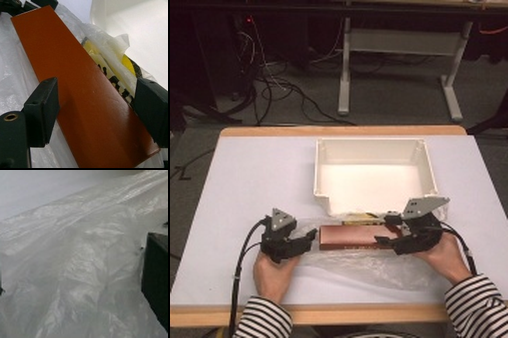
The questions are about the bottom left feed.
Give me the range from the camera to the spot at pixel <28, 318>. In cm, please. 8.8 cm from the camera.
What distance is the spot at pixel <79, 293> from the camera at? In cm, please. Roughly 9.7 cm.
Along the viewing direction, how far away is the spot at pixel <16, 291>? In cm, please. Looks like 9.3 cm.
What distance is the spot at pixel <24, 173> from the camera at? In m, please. Close to 0.145 m.
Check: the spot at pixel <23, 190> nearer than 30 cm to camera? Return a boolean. true
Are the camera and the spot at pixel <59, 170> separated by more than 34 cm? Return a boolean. false
